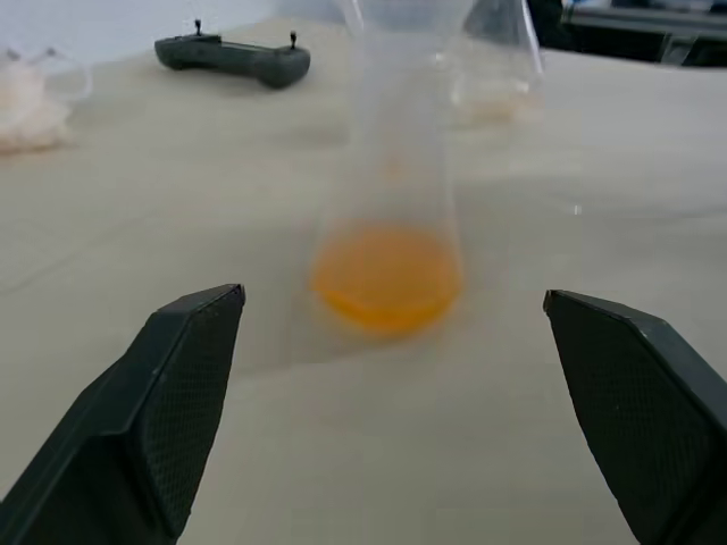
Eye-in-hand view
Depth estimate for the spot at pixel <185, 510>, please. 2.7 inches
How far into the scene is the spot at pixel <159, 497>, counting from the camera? 2.4 inches
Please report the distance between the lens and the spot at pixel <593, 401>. 3.2 inches
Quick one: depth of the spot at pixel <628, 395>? 2.8 inches
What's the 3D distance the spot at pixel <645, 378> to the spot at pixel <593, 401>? 0.6 inches
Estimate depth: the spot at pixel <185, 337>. 2.7 inches
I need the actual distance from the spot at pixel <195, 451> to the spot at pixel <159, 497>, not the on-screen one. 0.4 inches
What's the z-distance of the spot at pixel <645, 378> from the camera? 2.6 inches
